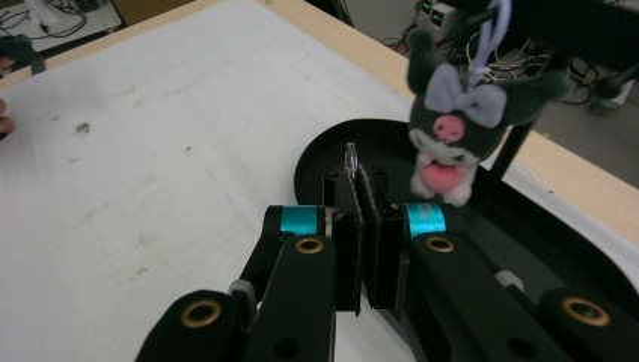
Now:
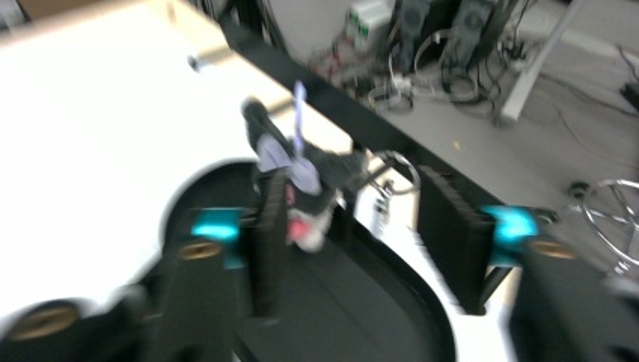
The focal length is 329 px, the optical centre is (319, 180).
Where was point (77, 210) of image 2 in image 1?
[208, 172]
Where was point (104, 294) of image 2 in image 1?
[242, 248]
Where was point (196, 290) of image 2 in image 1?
on the gripper
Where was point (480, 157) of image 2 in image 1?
[575, 148]
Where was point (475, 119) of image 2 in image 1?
[567, 105]
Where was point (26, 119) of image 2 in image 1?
[155, 96]
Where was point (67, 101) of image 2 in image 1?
[187, 79]
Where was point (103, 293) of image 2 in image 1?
[240, 247]
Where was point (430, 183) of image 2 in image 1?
on the gripper
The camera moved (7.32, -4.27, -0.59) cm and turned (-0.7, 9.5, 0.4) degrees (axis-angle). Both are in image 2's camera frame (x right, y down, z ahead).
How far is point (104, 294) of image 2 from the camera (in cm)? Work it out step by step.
Match in image 1: (242, 248)
Lens distortion: small
With the camera's turn undone = (242, 248) rotated by (0.7, -9.5, -0.4) degrees = (182, 248)
Shift in x = 182 - 104 = 78 px
Pixels from centre = 182 - 319 = -137 px
Depth = (focal length × move right - pixels from centre × move ahead) / shift = (329 × 7.32 - (-137) × (-0.59)) / 78 = (2408.28 - 80.83) / 78 = 2327.45 / 78 = 29.8 cm
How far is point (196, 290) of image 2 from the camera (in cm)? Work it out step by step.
Match in image 1: it moves with the camera, so can't triangulate
Estimated depth ≈ 5.8 cm
